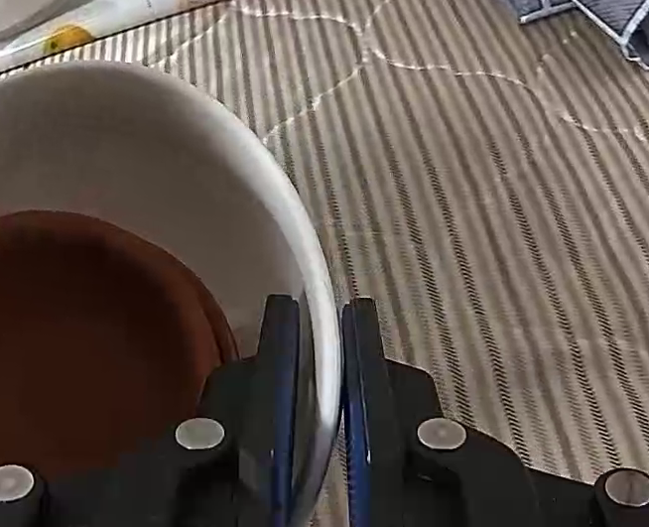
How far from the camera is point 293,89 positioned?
0.318 metres

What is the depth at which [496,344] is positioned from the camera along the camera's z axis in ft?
0.767

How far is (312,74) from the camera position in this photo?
321mm

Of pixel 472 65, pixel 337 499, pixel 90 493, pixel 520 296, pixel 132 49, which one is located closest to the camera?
pixel 90 493

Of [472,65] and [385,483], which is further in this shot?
[472,65]

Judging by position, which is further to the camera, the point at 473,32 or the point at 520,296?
the point at 473,32

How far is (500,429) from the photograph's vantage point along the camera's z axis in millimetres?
220

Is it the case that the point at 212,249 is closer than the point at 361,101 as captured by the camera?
Yes

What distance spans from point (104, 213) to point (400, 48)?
230 mm

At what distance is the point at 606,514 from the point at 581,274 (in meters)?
0.192

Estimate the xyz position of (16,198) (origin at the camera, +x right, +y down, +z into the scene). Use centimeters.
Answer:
(-7.6, -1.4, 13.7)

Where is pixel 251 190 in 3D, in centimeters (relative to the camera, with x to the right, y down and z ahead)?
(-1.4, -1.4, 11.7)

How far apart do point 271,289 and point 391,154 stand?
6.87 inches

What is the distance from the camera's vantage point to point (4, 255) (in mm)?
116

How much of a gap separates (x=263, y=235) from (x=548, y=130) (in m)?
0.204

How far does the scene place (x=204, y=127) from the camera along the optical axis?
11.5 cm

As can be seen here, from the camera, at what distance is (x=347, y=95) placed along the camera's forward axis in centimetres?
31.0

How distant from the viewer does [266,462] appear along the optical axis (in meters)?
0.080

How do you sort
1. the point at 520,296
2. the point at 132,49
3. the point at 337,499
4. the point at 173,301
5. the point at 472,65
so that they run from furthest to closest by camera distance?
the point at 132,49 > the point at 472,65 > the point at 520,296 > the point at 337,499 > the point at 173,301

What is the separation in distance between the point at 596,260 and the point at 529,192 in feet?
0.148

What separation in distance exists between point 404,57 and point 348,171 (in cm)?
8.1

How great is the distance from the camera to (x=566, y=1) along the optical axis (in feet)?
0.984

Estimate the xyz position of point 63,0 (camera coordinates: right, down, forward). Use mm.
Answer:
(-187, -180, 376)
